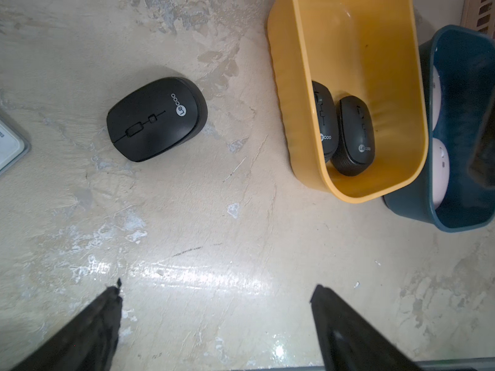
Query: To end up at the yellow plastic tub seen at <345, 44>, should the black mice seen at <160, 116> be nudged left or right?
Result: right
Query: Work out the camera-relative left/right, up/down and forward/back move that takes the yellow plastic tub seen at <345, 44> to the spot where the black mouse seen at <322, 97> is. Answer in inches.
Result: 1.9 inches to the left, 3.1 inches down and 1.3 inches back
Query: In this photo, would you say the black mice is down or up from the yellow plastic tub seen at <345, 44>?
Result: down
